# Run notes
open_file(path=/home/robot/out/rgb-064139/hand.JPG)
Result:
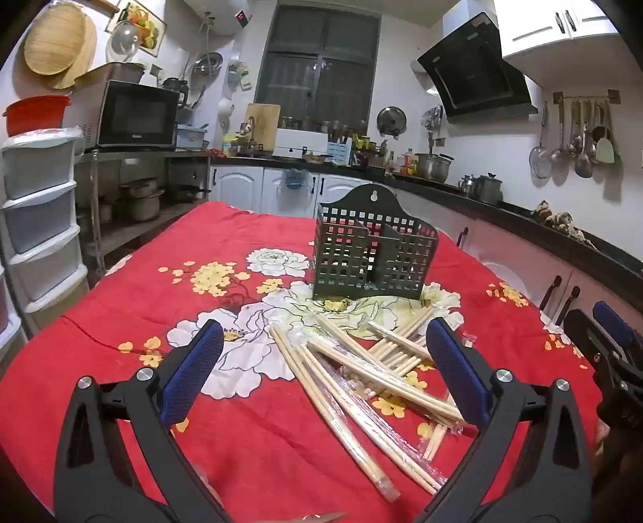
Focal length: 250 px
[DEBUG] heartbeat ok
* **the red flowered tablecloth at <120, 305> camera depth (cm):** 23.1
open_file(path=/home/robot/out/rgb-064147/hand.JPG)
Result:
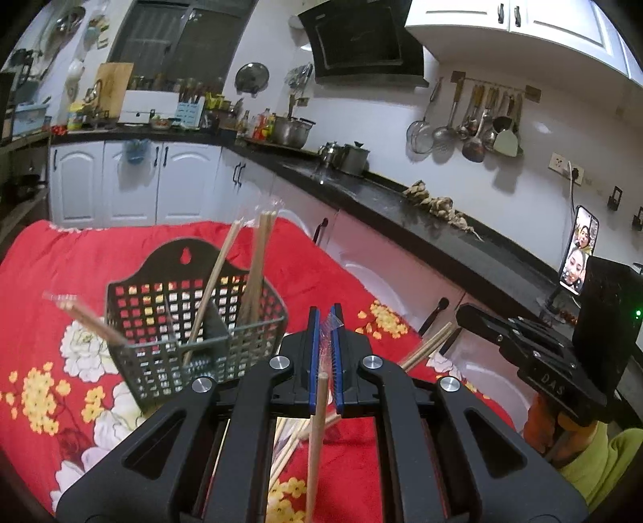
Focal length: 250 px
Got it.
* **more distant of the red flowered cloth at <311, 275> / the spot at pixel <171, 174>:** spot at pixel <171, 174>
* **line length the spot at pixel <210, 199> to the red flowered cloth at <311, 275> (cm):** 140.1
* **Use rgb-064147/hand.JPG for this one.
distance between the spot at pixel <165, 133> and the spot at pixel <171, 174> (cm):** 28.9
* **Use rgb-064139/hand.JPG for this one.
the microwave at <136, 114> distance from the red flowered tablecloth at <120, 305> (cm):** 89.0
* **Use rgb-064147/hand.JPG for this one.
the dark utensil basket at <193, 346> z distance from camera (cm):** 18.5
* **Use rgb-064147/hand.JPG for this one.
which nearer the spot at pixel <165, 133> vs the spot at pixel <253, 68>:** spot at pixel <165, 133>
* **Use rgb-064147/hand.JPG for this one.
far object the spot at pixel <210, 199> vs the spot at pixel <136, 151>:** spot at pixel <210, 199>
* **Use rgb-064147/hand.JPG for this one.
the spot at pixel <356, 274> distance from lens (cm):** 61.3
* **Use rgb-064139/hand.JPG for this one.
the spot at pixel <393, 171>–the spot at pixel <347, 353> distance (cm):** 221.6
